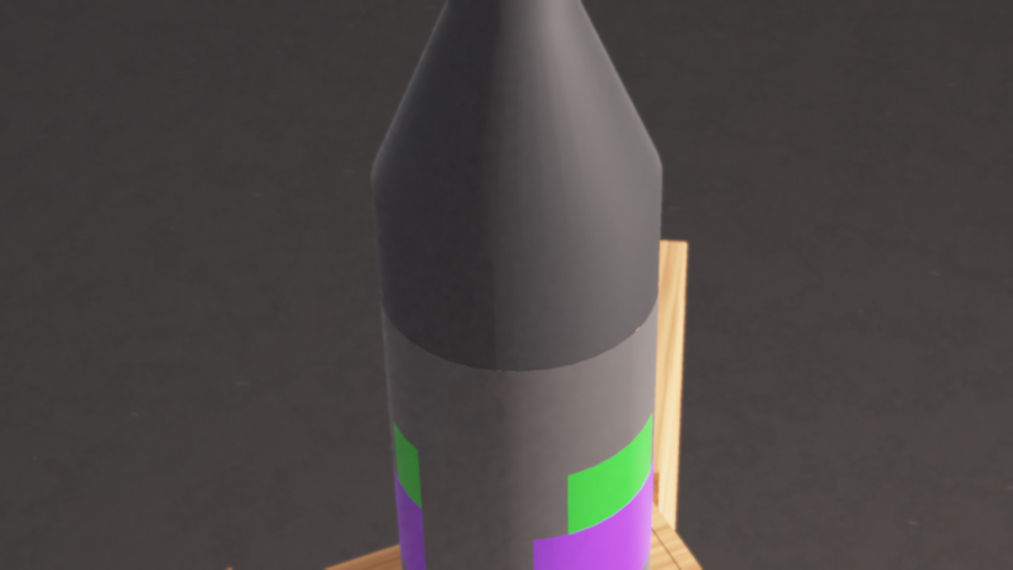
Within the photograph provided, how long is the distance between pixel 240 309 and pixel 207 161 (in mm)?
218

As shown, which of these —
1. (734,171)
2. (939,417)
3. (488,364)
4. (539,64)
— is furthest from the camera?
(734,171)

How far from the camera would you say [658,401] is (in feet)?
2.360

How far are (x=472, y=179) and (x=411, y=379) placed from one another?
0.070 meters

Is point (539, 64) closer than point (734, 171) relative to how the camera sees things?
Yes

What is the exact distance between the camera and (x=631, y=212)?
49.2cm

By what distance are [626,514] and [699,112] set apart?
1.279 meters

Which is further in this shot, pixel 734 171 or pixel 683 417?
pixel 734 171

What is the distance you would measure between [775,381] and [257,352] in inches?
15.97

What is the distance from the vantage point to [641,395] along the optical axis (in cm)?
53.4

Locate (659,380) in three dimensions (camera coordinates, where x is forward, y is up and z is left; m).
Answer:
(0.729, -0.035, -0.057)

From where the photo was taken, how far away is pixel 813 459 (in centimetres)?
143.8

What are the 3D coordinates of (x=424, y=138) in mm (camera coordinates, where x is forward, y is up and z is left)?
(485, 36, 20)

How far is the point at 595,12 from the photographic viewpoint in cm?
195.1

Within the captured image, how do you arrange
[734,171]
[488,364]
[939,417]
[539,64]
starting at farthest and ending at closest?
[734,171], [939,417], [488,364], [539,64]

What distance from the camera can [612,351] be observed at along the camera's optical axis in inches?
20.13

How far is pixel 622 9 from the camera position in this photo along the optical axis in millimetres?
1954

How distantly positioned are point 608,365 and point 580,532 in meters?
0.057

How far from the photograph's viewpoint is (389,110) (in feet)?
5.969

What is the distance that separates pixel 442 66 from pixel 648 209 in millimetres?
64

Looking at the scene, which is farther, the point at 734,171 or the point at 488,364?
the point at 734,171

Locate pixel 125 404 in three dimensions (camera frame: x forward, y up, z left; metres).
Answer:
(1.503, -0.092, 0.292)

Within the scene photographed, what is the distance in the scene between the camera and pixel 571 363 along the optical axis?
0.506m
